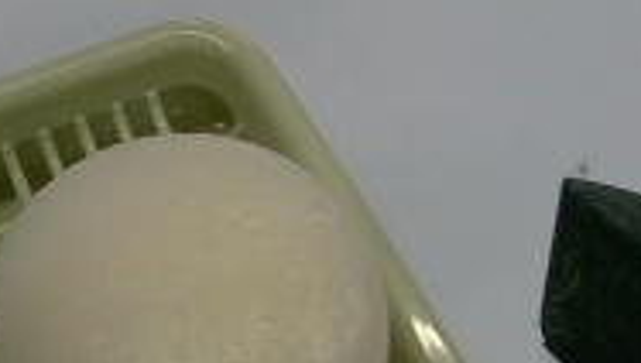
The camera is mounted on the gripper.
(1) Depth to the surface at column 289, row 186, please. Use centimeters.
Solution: approximately 12.9 centimeters
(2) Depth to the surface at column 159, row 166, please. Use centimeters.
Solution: approximately 12.6 centimeters
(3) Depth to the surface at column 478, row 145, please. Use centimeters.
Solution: approximately 20.0 centimeters
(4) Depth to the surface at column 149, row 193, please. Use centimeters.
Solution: approximately 12.3 centimeters
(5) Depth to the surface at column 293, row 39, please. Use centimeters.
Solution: approximately 20.9 centimeters
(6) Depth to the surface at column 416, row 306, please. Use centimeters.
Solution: approximately 14.0 centimeters
